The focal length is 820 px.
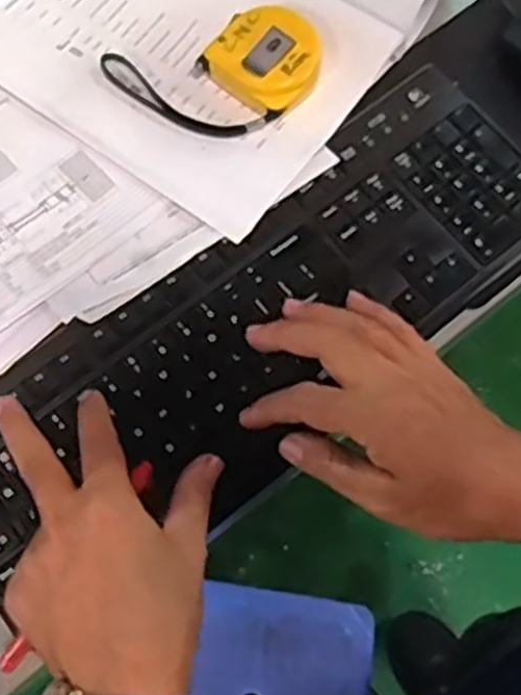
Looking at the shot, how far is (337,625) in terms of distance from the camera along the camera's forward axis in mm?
961

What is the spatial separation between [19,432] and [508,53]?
447 mm

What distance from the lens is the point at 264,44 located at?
549 mm

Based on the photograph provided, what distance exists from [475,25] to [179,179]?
10.53 inches

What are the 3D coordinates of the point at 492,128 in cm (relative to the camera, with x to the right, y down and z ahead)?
(16.0, -15.2, 57.5)

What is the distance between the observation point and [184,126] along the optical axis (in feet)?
1.836

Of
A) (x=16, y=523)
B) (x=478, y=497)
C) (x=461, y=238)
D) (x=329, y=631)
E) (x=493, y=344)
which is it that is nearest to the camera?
(x=478, y=497)

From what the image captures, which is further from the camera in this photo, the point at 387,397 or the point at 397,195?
the point at 397,195

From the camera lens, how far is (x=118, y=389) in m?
0.501

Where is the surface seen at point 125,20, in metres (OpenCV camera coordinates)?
(-0.100, -0.240, 0.599)

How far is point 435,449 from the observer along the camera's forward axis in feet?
1.394

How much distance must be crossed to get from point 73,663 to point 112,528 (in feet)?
0.212

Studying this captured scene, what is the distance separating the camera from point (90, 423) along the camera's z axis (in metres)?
0.462

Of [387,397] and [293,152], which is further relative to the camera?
[293,152]

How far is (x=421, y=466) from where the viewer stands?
42.4cm

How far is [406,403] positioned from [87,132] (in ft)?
0.962

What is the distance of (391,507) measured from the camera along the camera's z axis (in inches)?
16.84

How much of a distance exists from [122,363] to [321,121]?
8.60 inches

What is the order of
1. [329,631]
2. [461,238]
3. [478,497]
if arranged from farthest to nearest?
[329,631]
[461,238]
[478,497]

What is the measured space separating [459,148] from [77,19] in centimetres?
29.3

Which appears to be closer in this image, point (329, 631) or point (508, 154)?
point (508, 154)

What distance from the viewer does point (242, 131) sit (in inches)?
21.93

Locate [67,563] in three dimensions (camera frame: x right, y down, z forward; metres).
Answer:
(-0.096, 0.107, 0.402)
